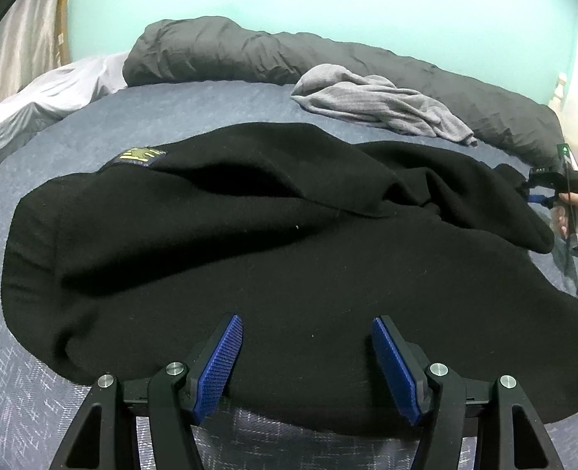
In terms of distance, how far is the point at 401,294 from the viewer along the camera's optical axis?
14.3 cm

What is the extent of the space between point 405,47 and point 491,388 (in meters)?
1.167

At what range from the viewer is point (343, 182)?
0.173 metres

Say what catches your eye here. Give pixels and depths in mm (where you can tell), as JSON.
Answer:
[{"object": "crumpled grey garment", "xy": [380, 103], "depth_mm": 456}, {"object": "blue patterned bed cover", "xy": [36, 414]}, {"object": "dark grey duvet", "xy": [243, 57], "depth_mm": 619}]

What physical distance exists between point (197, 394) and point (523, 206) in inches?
11.07

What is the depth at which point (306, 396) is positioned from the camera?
101 millimetres

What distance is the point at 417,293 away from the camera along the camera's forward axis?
0.142 m

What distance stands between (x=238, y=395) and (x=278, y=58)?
0.800 meters

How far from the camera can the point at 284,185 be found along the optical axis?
0.161 m

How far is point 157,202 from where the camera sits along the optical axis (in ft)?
0.459

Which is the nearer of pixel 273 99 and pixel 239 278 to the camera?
pixel 239 278

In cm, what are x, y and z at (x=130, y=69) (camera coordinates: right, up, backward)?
(-54.6, 56.7, -60.4)

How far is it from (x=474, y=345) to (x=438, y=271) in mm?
58

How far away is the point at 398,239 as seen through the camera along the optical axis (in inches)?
6.65

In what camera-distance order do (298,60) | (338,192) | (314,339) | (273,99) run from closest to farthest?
(314,339) → (338,192) → (273,99) → (298,60)

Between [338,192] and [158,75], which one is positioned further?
[158,75]

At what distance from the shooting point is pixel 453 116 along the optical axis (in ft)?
1.908

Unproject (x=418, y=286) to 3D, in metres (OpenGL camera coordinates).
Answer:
(0.083, -0.032, -0.146)
